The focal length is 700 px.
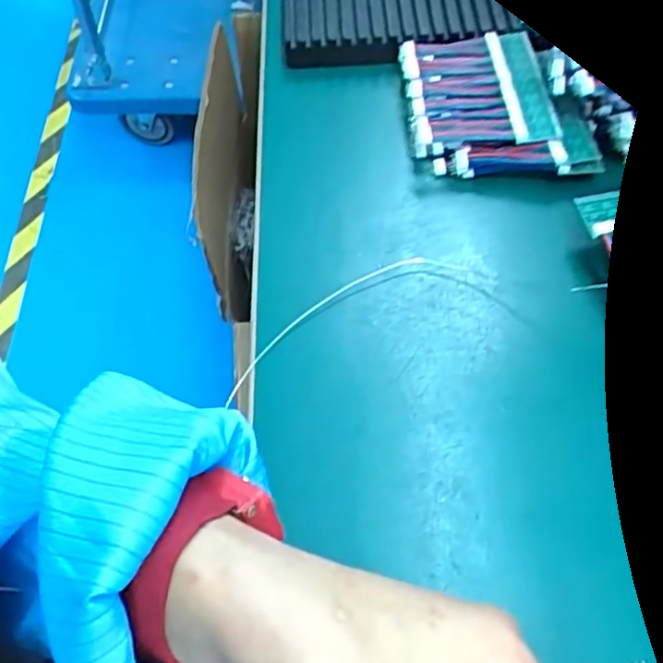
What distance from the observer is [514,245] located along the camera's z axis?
382 millimetres

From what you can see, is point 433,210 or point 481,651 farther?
point 433,210

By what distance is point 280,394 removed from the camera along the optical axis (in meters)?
0.337

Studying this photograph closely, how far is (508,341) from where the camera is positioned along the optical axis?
0.355 metres

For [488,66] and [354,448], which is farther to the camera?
[488,66]

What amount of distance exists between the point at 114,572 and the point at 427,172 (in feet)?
0.984

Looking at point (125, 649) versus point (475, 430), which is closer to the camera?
point (125, 649)

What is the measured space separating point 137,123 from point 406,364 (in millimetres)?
1294

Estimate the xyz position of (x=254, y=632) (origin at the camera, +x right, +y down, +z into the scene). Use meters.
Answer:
(-0.020, 0.078, 0.180)

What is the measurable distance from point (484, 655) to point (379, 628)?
0.030 m

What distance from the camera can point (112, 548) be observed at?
0.187 meters

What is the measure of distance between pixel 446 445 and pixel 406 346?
55 millimetres

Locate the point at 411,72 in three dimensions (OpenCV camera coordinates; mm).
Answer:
(49, -159, 431)

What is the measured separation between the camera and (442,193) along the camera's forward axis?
16.33 inches

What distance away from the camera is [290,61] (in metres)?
0.470

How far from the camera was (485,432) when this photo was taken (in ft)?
1.073

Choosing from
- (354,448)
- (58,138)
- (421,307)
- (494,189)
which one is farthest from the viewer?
(58,138)

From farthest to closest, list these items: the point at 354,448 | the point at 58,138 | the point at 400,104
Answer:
the point at 58,138, the point at 400,104, the point at 354,448

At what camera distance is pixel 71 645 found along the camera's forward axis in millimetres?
181

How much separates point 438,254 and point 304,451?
133 mm

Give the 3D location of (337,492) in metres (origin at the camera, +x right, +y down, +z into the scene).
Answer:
(0.003, 0.071, 0.310)

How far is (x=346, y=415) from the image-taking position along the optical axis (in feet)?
1.082

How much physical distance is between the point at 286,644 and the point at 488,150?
306mm
